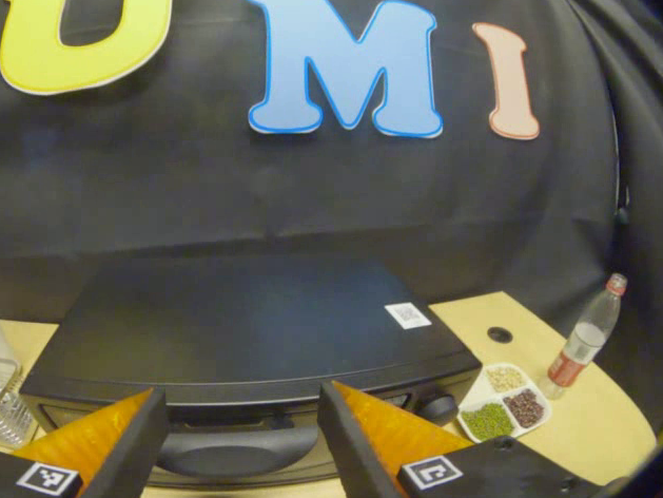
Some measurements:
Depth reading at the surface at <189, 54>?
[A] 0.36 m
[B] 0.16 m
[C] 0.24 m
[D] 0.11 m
A
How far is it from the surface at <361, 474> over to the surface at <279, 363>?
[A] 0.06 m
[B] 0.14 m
B
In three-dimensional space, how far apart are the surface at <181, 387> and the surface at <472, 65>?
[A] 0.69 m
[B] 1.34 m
A
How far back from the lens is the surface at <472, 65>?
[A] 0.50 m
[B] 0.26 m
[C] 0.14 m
A
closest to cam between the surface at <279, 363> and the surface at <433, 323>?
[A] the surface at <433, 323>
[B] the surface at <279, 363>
B
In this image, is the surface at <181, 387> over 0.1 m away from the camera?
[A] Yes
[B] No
A
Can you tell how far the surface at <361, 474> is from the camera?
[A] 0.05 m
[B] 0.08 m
B
